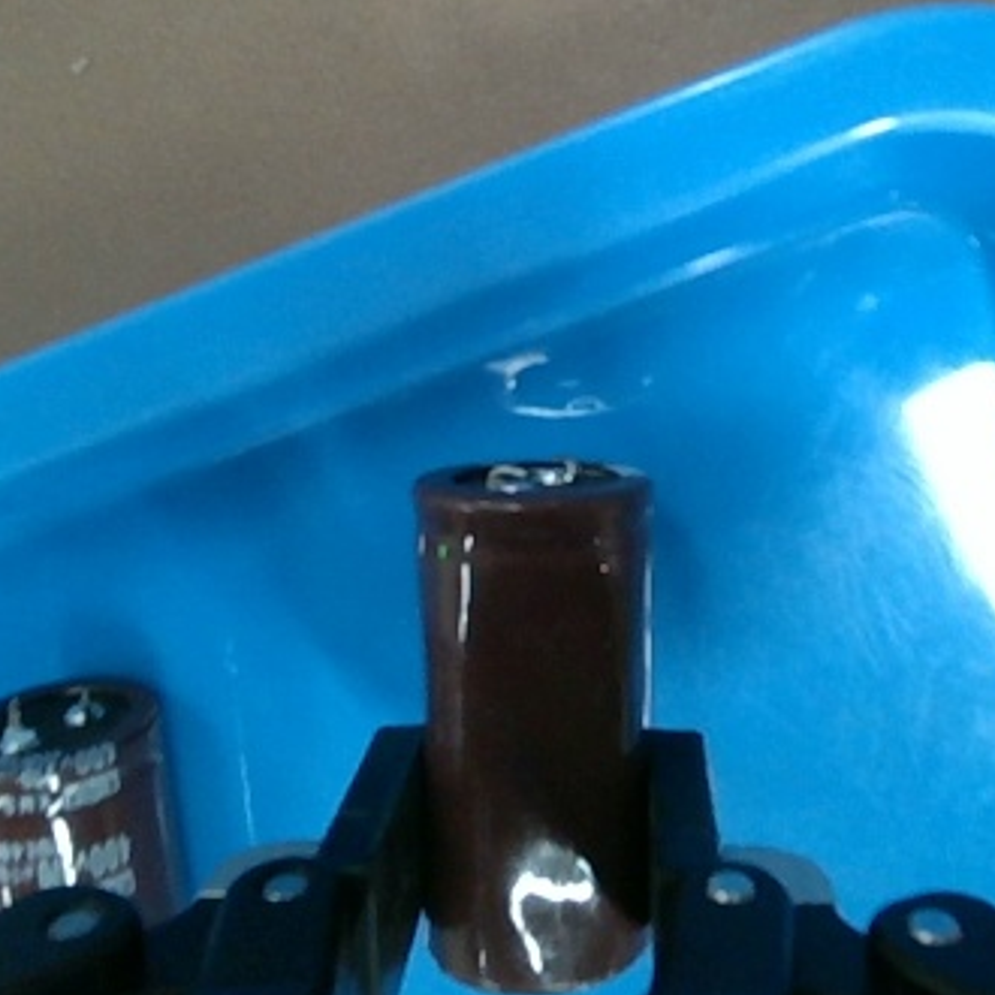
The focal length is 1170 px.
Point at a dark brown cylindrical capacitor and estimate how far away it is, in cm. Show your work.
Position in the image: (529, 547)
Edges: (429, 728), (640, 728)
Apparent size = 640 - 429 = 211 px
Real size: about 2.6 cm
Depth = focal length * real size / apparent size = 1170 * 2.6 / 211 = 14.4 cm
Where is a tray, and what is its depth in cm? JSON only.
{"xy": [906, 290], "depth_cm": 16.3}
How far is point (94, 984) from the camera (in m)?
0.105
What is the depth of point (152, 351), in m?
0.141
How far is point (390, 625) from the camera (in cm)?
18.0
